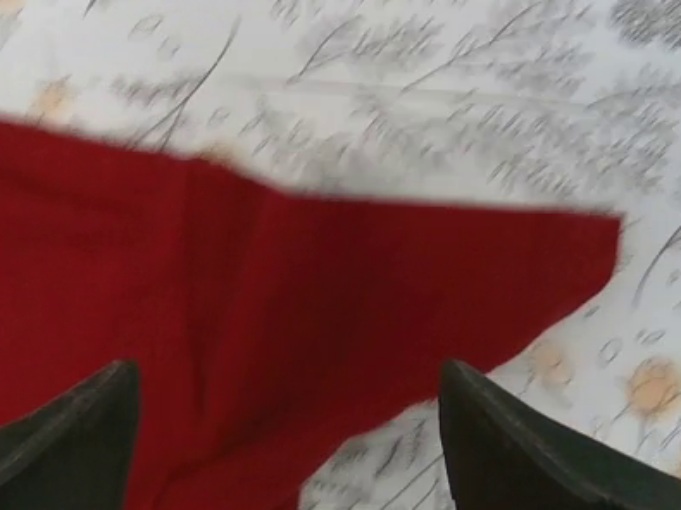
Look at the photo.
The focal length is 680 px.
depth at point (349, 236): 24.2 centimetres
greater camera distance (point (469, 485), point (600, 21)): point (600, 21)
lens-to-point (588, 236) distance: 23.6 centimetres
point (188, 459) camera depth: 24.7 centimetres
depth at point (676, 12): 23.4 centimetres
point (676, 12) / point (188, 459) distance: 22.9 centimetres
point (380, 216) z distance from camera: 24.1 centimetres
